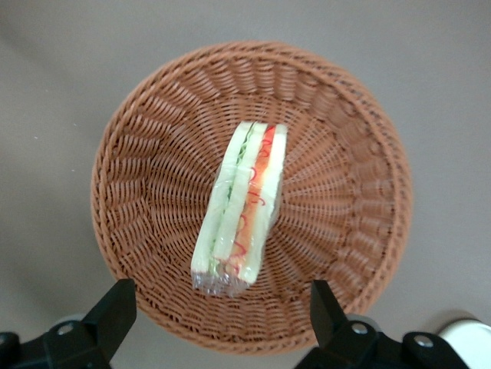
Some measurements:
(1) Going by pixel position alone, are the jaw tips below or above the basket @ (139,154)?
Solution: below
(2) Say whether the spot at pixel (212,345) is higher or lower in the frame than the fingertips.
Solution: lower
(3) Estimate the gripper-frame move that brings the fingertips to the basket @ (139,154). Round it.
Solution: 10 cm left, 6 cm up, 15 cm forward
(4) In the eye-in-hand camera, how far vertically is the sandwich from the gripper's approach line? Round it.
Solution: 3 cm up
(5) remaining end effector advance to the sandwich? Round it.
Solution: 5 cm
